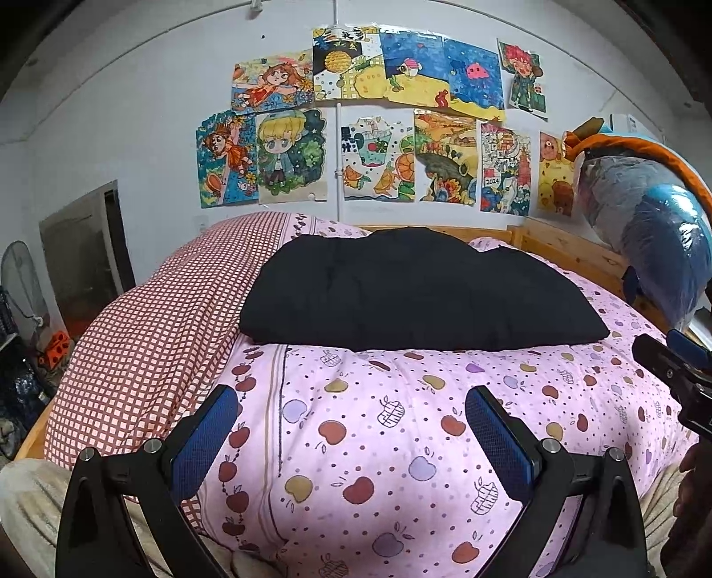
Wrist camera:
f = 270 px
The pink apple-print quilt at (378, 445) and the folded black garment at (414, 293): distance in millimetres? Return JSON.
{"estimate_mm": 176}
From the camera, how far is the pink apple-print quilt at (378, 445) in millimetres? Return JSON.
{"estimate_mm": 168}
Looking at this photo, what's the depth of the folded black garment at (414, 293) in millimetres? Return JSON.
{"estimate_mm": 296}
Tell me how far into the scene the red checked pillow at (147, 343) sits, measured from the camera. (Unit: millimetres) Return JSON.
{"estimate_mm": 246}
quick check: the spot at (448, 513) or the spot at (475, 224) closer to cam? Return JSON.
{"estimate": "spot at (448, 513)"}
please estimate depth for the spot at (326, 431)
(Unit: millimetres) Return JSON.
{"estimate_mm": 177}
